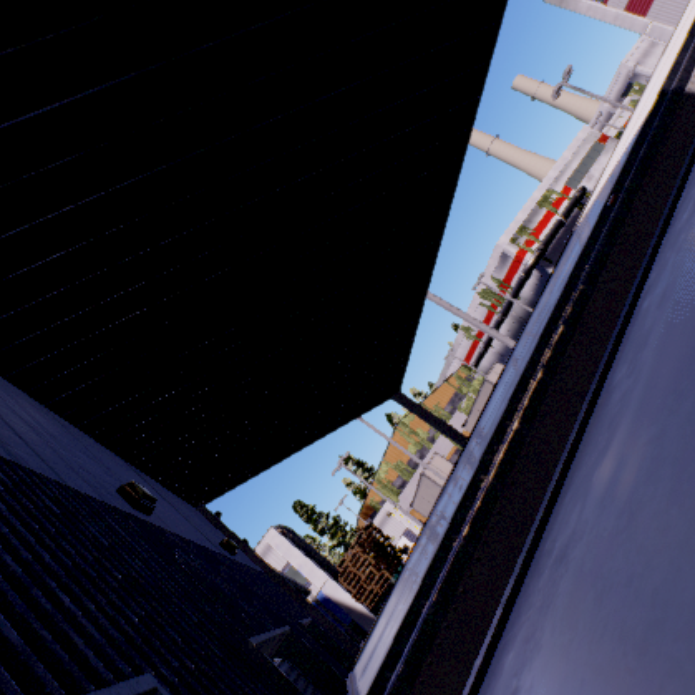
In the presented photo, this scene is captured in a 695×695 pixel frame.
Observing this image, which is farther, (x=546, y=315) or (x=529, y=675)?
(x=546, y=315)

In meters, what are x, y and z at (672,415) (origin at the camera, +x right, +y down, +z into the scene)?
(0.70, 0.14, 1.25)

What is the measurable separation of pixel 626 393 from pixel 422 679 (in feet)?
9.23

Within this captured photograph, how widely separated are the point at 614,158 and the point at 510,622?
8.11 m

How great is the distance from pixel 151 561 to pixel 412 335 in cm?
930

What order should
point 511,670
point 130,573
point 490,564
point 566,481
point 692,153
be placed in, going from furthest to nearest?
point 490,564 > point 130,573 > point 692,153 > point 566,481 > point 511,670

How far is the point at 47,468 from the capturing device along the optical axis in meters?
3.48

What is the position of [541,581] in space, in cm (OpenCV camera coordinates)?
(51, 62, 153)

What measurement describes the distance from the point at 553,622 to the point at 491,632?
1.27 ft

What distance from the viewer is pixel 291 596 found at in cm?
1322

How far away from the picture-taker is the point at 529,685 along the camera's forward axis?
49.4 inches

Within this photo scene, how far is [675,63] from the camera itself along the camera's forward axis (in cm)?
619

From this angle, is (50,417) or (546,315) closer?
(546,315)

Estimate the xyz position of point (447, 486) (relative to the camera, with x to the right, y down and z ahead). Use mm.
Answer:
(1118, 1590, 6485)

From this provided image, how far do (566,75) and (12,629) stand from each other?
133ft

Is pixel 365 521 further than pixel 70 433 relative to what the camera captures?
Yes

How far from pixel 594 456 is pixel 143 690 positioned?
4.81 ft

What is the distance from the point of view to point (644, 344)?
1.73 metres

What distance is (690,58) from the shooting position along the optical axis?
20.2 ft

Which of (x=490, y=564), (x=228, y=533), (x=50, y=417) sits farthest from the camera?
(x=228, y=533)

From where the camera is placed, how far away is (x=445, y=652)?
3696mm

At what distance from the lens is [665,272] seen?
75.3 inches

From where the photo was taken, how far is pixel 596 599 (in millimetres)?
1152
